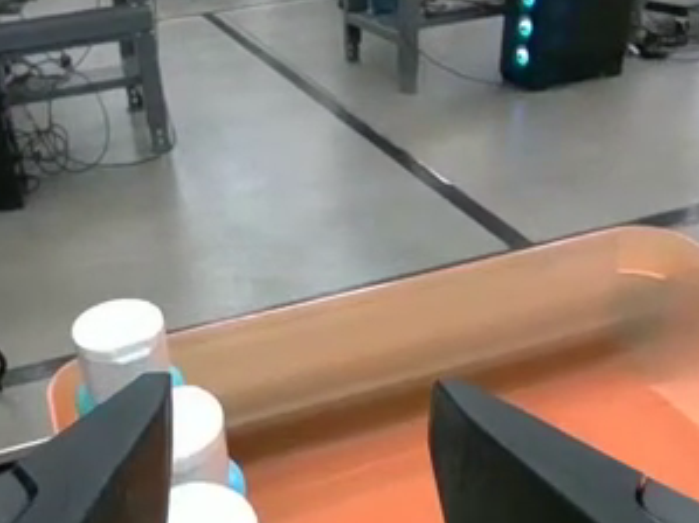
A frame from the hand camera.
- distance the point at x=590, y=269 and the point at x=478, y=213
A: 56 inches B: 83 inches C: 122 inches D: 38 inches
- B: 83 inches
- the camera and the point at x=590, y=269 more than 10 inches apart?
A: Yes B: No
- A: Yes
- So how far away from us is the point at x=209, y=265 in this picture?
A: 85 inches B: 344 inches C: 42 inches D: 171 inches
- A: 85 inches
